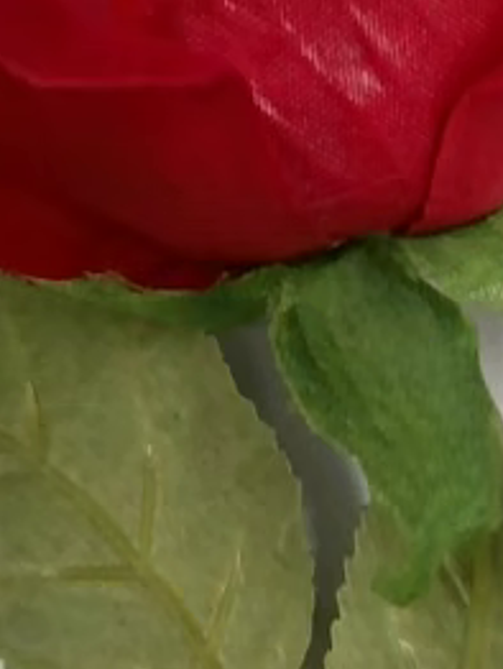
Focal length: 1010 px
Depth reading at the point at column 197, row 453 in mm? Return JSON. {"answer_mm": 108}
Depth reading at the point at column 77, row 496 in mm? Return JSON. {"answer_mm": 108}
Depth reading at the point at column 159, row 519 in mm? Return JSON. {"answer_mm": 108}
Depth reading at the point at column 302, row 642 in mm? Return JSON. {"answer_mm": 109}
